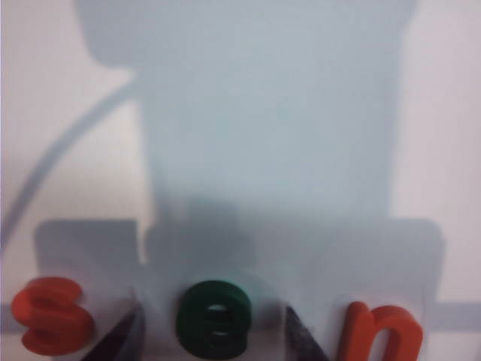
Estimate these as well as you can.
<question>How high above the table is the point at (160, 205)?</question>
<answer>Approx. 0.000 meters</answer>
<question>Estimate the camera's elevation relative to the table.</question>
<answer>Approx. 0.092 meters</answer>
